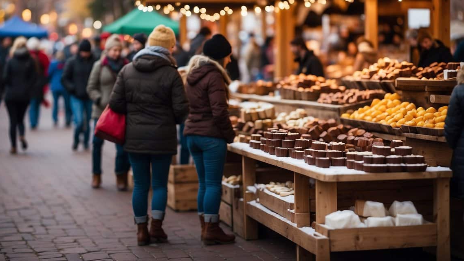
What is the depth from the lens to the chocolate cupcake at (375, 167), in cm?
540.2
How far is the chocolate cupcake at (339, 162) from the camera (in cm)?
571.5
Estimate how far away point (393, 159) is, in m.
5.47
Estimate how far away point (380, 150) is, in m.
5.72
